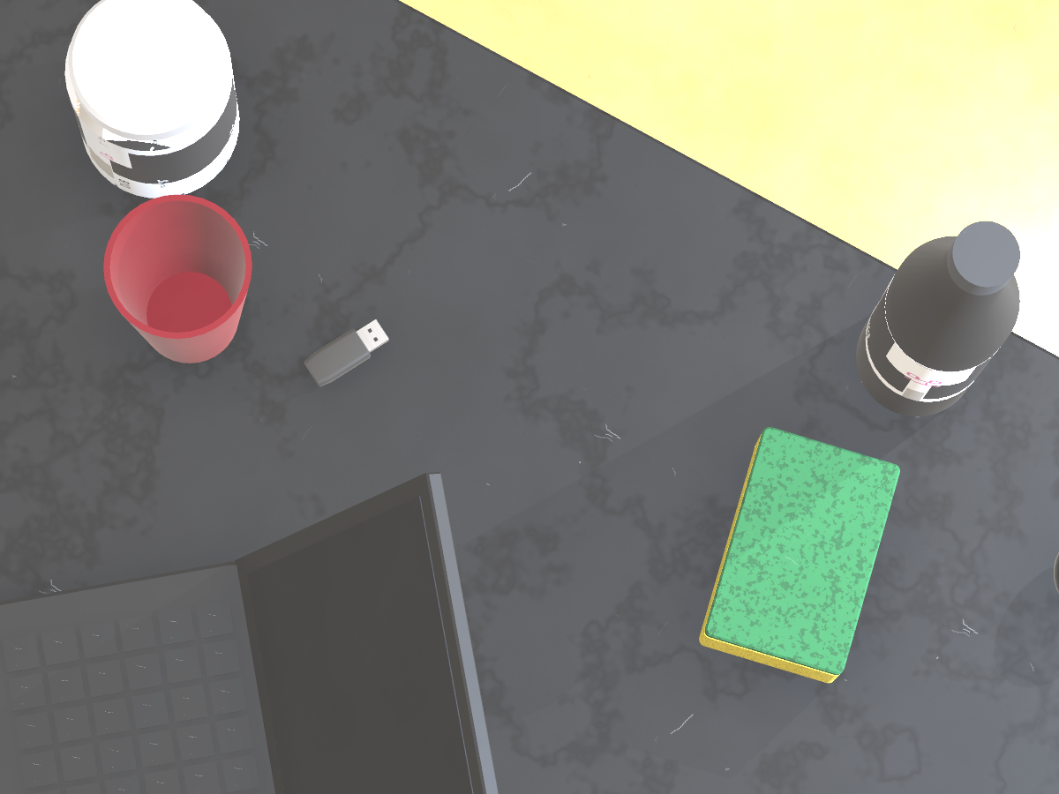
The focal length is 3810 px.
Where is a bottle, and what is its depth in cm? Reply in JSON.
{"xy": [941, 320], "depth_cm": 173.8}
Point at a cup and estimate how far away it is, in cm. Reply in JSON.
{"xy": [179, 275], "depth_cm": 189.5}
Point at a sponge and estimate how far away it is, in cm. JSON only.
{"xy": [799, 555], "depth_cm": 184.2}
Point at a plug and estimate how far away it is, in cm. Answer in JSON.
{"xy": [345, 353], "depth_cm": 188.5}
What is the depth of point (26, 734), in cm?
184.0
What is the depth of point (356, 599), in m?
1.766
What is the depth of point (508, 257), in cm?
190.7
